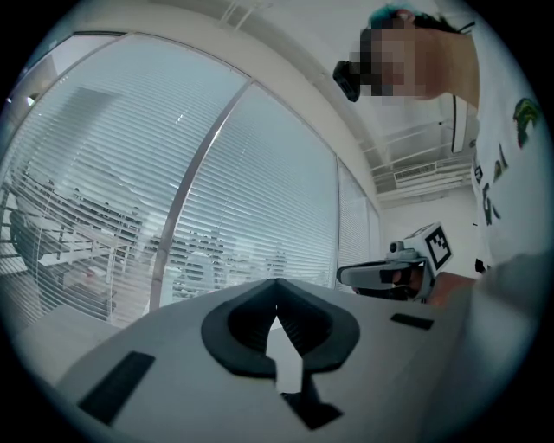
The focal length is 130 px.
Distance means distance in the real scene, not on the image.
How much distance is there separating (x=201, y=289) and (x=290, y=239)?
0.476m

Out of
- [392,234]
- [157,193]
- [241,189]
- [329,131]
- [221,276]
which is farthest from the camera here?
[392,234]

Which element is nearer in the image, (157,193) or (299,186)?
(157,193)

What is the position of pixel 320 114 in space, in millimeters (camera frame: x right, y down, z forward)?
(518, -1282, 1272)

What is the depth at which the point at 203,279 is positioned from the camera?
40.7 centimetres

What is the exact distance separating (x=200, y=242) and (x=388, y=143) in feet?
10.903

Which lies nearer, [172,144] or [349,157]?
[172,144]

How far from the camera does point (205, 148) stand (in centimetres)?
46.1

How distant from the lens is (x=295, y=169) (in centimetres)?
80.0

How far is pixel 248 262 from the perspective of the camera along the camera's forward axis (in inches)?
20.71

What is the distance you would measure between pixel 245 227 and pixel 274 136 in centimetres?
59.3

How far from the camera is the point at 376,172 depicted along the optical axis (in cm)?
261.1

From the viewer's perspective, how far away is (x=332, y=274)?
931 mm

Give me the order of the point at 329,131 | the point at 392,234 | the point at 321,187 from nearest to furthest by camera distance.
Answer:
the point at 321,187 < the point at 329,131 < the point at 392,234

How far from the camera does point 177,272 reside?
35.5cm

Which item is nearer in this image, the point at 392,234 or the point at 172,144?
the point at 172,144

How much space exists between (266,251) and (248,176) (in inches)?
13.96

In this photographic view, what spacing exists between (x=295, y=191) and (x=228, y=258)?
53.0 centimetres

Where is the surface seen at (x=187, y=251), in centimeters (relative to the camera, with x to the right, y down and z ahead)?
(-30.7, 10.4, 38.8)

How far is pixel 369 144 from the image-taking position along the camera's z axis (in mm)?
2101

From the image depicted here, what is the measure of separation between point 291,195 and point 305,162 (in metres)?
0.337

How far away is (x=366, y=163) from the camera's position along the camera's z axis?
2445 mm

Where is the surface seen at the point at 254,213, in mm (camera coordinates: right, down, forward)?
(-101, -35, 579)
